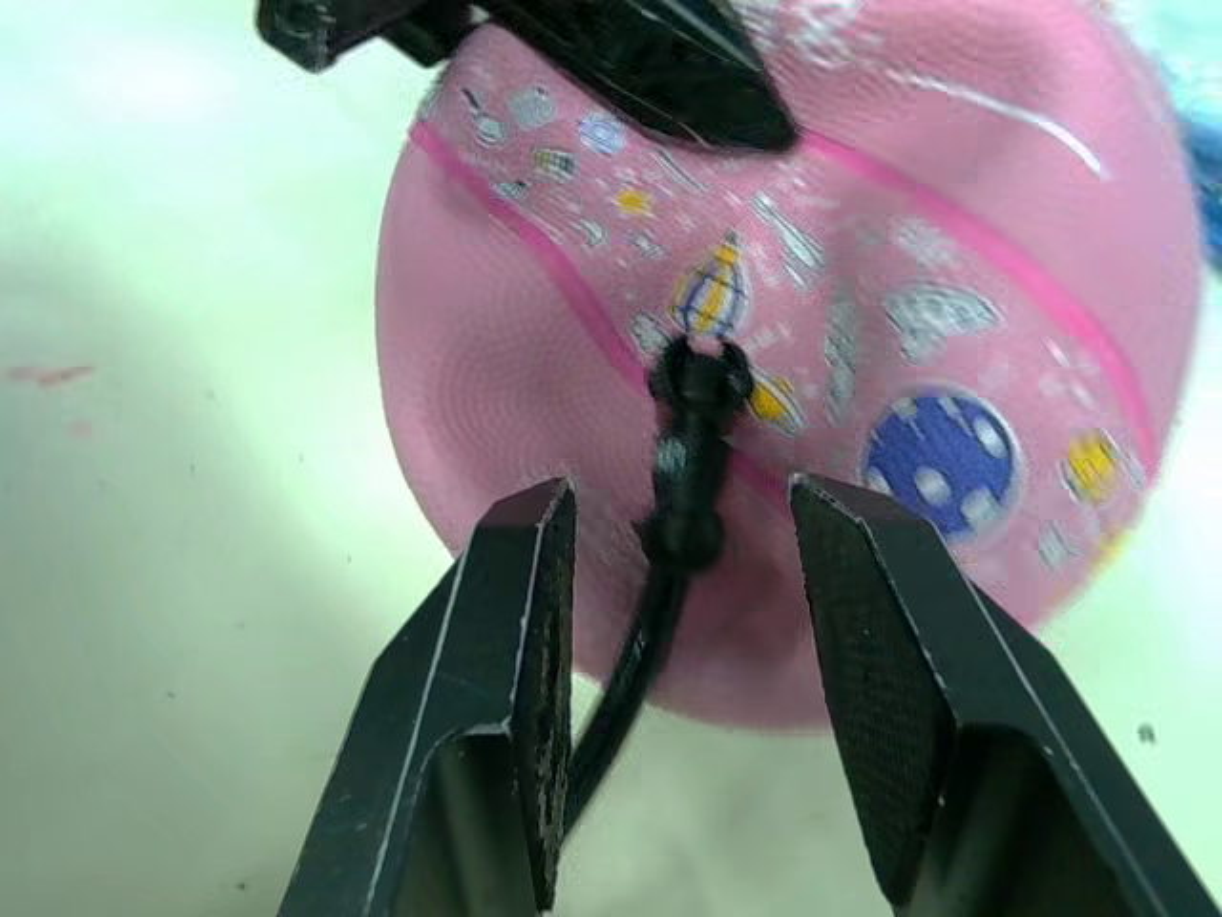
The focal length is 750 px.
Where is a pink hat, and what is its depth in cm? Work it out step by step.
Location: (951, 285)
Opposite edges: (382, 363), (1184, 363)
Size in the image = 1184 - 382 = 802 px
Physical size ≈ 14.5 cm
Distance = focal length * physical size / size in the image = 750 * 14.5 / 802 = 13.6 cm
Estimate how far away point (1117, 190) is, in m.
0.12
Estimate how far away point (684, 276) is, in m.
0.15
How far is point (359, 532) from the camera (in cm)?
21.1
